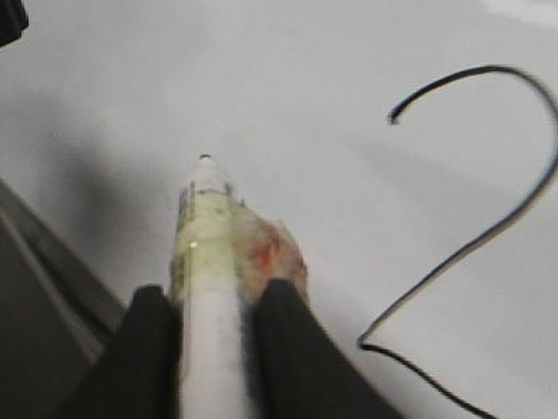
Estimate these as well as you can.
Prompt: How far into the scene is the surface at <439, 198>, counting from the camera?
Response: The camera sees the surface at <439, 198> at a depth of 0.242 metres.

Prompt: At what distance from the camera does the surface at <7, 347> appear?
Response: The picture puts the surface at <7, 347> at a depth of 1.232 metres.

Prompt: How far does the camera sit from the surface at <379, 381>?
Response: Looking through the camera, the surface at <379, 381> is about 0.269 metres away.

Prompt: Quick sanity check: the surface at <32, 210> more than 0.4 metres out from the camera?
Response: yes

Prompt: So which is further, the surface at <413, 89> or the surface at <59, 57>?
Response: For the surface at <413, 89> versus the surface at <59, 57>, the deeper object is the surface at <59, 57>.

